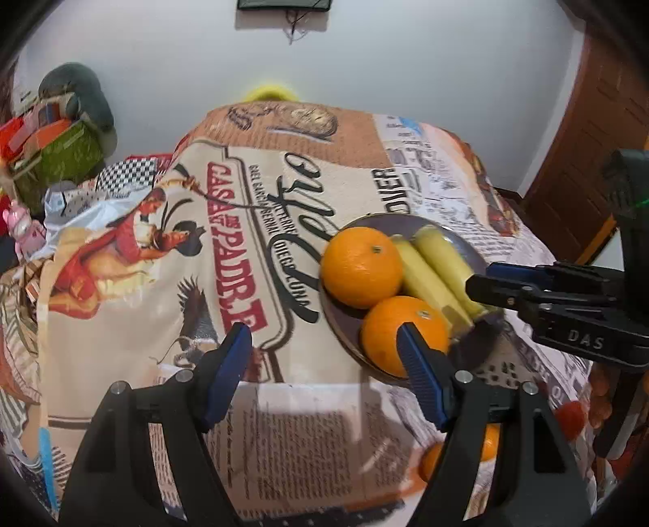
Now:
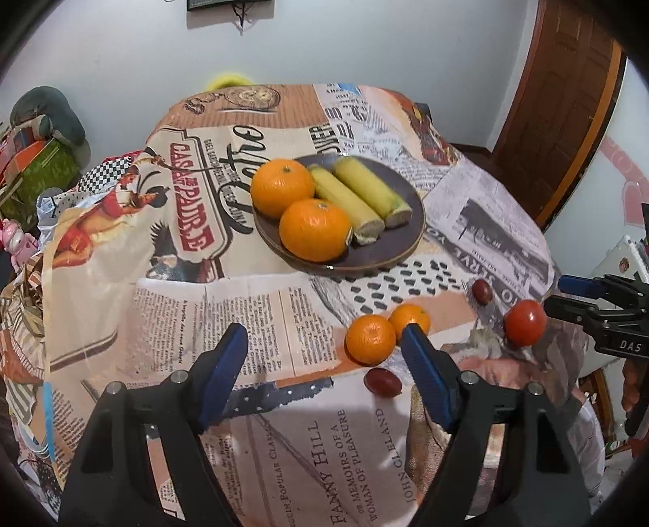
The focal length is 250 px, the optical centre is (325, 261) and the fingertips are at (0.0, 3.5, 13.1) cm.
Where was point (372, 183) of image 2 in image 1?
[461, 273]
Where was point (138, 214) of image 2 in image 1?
[162, 261]
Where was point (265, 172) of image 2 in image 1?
[348, 246]
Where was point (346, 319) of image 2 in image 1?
[423, 438]
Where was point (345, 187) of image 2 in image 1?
[433, 274]
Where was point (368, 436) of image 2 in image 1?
out of view
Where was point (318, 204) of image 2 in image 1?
[419, 310]
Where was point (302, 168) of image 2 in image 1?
[390, 245]
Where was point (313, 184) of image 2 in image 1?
[401, 269]
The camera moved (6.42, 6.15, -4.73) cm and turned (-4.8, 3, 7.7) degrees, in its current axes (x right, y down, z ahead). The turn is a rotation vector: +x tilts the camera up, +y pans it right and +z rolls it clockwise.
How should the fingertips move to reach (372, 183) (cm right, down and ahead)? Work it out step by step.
Same point in image 1: (461, 273)
Lens distortion: too large to triangulate
Estimated depth ≈ 26.3 cm
Right of the camera ≈ 5.2 cm
Down from the camera ≈ -8.6 cm
From the fingertips = (right, down, depth) − fingertips = (5.2, -8.6, 26.3) − (0.0, 3.5, 13.1) = (5.2, -12.1, 13.2) cm
Between the fingers? no
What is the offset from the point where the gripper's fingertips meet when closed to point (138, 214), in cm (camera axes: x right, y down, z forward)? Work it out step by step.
Same point in image 1: (162, 261)
Lens distortion: too large to triangulate
Estimated depth ≈ 23.0 cm
Right of the camera ≈ -22.1 cm
Down from the camera ≈ -5.5 cm
From the fingertips = (right, down, depth) − fingertips = (-22.1, -5.5, 23.0) − (0.0, 3.5, 13.1) = (-22.1, -9.0, 9.9) cm
Between the fingers? no
